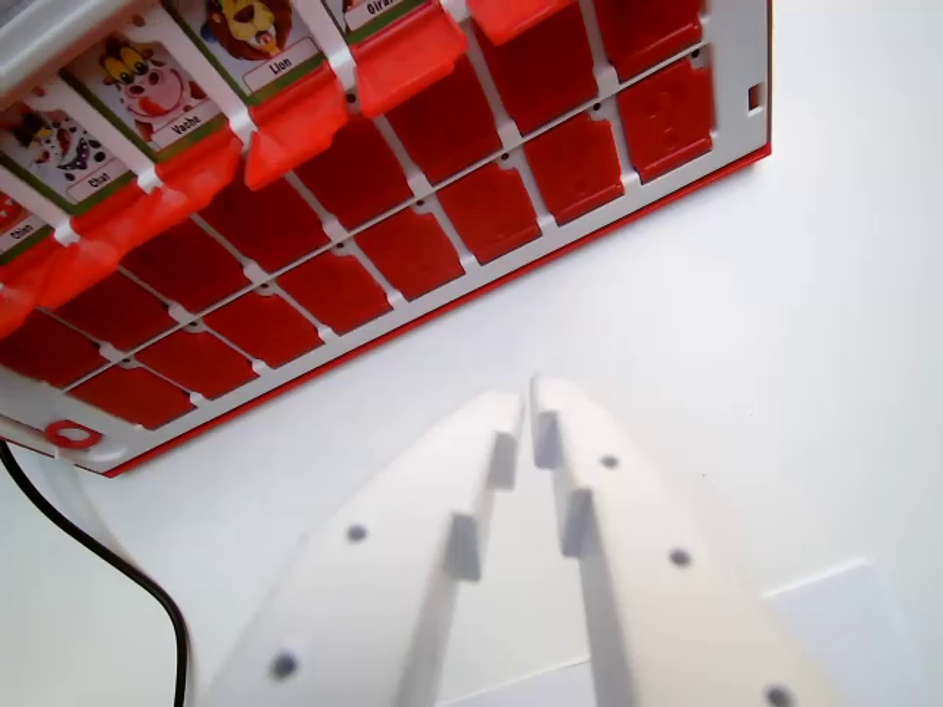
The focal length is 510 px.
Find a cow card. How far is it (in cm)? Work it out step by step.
Location: (148, 92)
Edge pixels: (116, 125), (178, 63)
Apparent span = √((178 - 116)² + (125 - 63)²) = 88 px
Physical span ≈ 2.4 cm
Depth = focal length · physical span / apparent span = 510 · 2.4 / 88 = 13.9 cm
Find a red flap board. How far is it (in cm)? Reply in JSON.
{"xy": [442, 236], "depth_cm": 17.6}
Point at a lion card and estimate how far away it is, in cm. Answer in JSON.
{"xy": [255, 33], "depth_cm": 12.8}
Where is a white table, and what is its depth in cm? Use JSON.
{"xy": [827, 385], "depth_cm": 18.2}
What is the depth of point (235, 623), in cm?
23.2
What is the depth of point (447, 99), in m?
0.14
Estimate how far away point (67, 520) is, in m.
0.23
